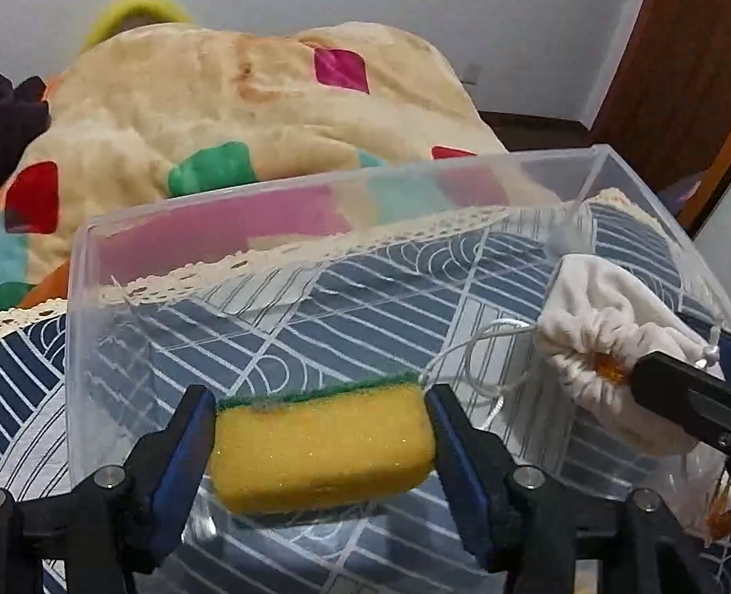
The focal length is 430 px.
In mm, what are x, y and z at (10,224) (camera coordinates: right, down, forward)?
(-397, -81, 353)

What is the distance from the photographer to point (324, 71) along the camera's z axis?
551 millimetres

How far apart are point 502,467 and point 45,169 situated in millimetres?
518

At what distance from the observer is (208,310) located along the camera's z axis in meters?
0.19

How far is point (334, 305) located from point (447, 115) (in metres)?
0.53

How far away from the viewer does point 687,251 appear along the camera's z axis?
163 millimetres

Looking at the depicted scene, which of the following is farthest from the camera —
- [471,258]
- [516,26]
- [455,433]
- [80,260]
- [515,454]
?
[516,26]

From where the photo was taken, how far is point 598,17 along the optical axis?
150.1cm

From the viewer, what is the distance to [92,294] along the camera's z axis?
0.12 metres

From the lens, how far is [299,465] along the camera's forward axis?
10.1cm

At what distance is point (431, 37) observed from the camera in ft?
4.59

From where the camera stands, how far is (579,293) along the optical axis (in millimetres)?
145

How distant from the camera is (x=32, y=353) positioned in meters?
0.17

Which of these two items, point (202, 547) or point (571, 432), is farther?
point (571, 432)

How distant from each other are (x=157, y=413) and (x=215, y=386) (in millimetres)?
28

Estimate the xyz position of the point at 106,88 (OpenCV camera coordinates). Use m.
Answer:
(-0.347, -0.286, 0.453)

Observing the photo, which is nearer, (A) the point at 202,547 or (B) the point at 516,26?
(A) the point at 202,547

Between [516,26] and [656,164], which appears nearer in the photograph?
[516,26]

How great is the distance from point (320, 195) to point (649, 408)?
0.450ft

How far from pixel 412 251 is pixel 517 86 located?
6.238 ft

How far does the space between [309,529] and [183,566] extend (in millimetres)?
52

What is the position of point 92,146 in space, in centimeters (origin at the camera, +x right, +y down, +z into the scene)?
(-31.4, -17.6, 40.0)

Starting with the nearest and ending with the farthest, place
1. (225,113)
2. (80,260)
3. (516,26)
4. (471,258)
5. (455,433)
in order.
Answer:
(455,433) → (80,260) → (471,258) → (225,113) → (516,26)
